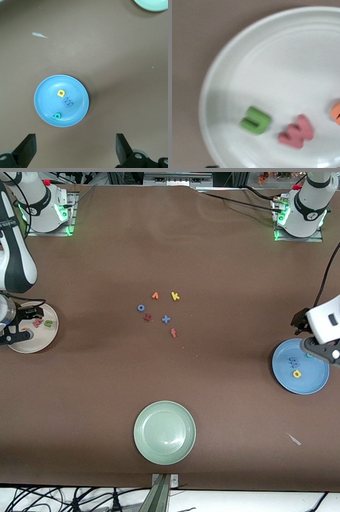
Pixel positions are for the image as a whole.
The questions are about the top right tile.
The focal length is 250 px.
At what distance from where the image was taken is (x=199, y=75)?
245 millimetres

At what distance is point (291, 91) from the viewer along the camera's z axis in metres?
0.23

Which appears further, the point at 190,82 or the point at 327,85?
the point at 190,82

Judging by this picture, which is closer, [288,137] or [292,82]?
[292,82]

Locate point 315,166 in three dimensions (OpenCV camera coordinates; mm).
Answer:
(62, 86, 254)

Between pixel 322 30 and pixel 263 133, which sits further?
pixel 263 133

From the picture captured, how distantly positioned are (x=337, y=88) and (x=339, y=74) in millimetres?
14

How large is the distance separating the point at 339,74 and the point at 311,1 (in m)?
0.07

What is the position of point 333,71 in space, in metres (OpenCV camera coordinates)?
(0.068, -0.011, 0.213)

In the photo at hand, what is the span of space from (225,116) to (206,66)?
4.9cm

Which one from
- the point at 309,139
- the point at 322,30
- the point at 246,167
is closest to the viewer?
the point at 322,30

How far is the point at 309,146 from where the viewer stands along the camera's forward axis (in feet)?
0.81

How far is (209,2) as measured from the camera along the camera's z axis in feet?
0.71

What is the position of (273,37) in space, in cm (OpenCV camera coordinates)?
(1.5, -3.8, 20.7)

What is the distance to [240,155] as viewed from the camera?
0.847ft

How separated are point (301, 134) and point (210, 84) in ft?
0.32

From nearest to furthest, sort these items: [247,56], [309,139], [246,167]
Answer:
[247,56]
[309,139]
[246,167]

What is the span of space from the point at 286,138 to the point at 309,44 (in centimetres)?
9.4

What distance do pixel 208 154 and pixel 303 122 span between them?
11.2 cm

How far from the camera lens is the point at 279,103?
234 mm

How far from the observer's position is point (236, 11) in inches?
8.45

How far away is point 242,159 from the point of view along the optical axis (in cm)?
25.9

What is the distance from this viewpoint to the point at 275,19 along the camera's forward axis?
18.9cm
